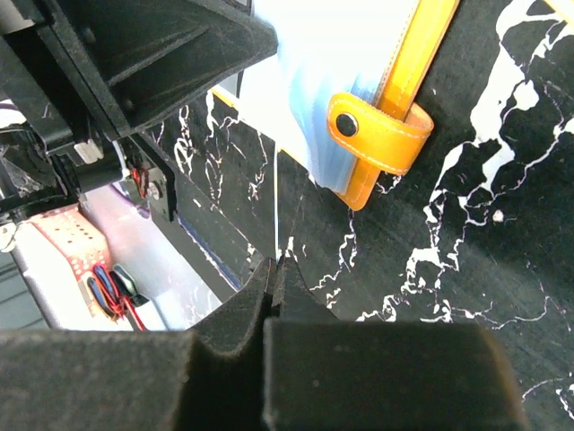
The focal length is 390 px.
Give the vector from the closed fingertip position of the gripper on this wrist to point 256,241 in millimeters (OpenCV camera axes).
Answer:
(-18, 0, 140)

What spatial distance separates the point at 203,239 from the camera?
374 mm

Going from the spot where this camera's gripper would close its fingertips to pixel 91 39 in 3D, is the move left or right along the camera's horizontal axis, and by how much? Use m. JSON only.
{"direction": "left", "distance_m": 0.068}

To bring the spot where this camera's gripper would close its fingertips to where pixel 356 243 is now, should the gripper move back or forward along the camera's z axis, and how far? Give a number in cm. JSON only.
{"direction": "forward", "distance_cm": 5.7}

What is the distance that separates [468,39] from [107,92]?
0.422 ft

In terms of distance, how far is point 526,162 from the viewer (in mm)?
125

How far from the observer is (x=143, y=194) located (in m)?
0.435

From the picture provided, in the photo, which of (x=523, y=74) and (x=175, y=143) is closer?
(x=523, y=74)

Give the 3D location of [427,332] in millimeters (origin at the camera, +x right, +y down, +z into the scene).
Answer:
(12, 10, 33)

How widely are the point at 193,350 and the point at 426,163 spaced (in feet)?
0.450

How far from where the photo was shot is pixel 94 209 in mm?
709

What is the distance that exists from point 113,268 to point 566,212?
756 millimetres

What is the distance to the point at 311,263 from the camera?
0.245 meters

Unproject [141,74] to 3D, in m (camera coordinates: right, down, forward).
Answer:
(-0.060, -0.058, 0.161)

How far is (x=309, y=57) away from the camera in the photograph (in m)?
0.165

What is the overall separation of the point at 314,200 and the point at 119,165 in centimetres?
27.2

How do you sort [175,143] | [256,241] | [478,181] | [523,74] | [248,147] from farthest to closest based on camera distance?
1. [175,143]
2. [256,241]
3. [248,147]
4. [478,181]
5. [523,74]

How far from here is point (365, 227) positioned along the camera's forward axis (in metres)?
0.195

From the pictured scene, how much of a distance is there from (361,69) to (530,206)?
3.11 inches

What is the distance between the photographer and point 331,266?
231mm

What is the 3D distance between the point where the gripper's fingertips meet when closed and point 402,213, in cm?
6.4

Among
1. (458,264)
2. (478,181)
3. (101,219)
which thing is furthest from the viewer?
(101,219)

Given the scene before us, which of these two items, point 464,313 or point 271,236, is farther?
point 271,236

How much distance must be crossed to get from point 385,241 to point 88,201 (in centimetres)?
68.6

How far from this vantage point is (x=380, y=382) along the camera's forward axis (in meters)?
0.030

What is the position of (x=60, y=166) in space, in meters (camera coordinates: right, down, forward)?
(-0.218, -0.047, 0.379)

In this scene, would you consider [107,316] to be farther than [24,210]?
Yes
